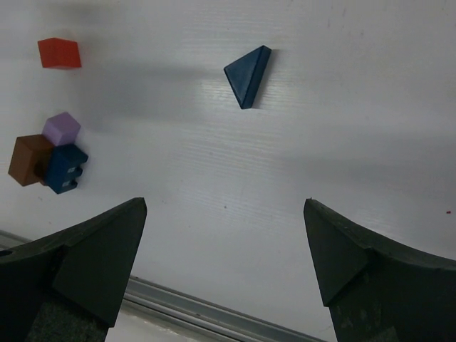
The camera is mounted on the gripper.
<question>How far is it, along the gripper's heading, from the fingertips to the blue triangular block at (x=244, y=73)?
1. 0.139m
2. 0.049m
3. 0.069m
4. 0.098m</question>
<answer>1</answer>
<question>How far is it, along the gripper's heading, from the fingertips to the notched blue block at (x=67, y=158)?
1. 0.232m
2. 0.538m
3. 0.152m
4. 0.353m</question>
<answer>3</answer>
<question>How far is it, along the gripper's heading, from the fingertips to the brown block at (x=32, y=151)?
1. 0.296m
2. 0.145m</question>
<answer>2</answer>
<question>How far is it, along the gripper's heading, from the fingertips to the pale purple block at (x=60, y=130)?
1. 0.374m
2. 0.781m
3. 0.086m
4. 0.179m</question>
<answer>4</answer>
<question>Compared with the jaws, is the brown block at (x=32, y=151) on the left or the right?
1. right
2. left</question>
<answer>2</answer>
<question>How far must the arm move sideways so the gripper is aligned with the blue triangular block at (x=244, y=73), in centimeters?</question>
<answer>Right: 1.4cm.</answer>
